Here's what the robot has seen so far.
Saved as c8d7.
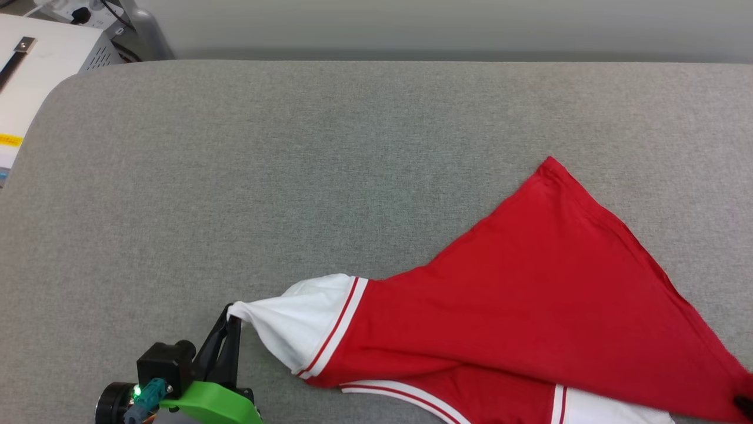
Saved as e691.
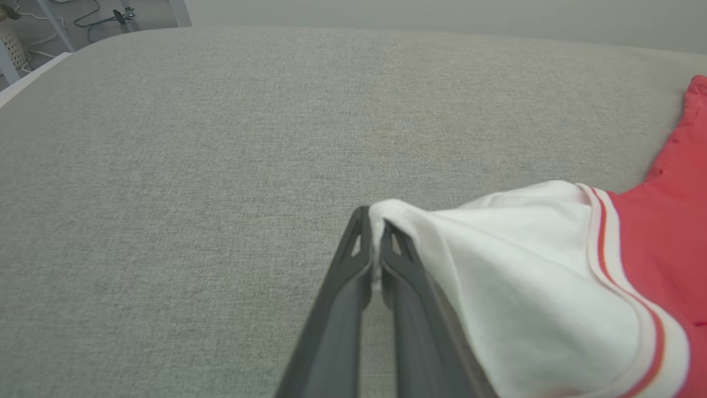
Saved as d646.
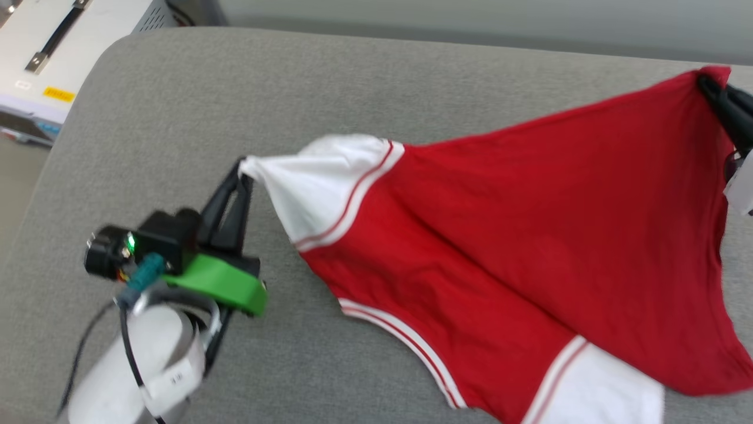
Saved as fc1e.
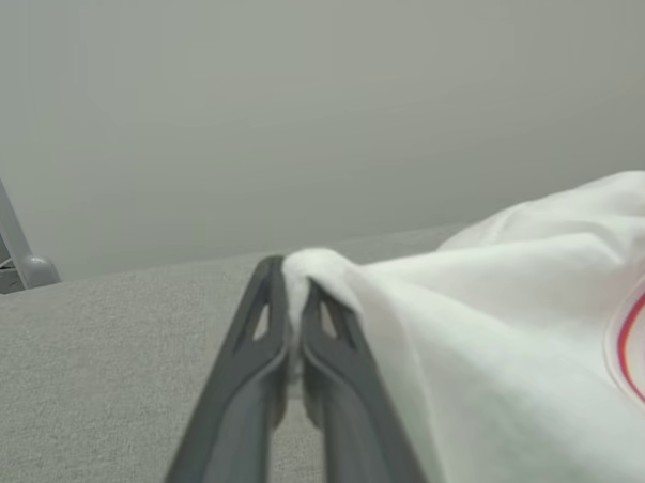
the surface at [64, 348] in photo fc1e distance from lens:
0.331 metres
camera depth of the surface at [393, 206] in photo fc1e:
0.672 metres
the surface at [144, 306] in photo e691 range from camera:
0.153 metres
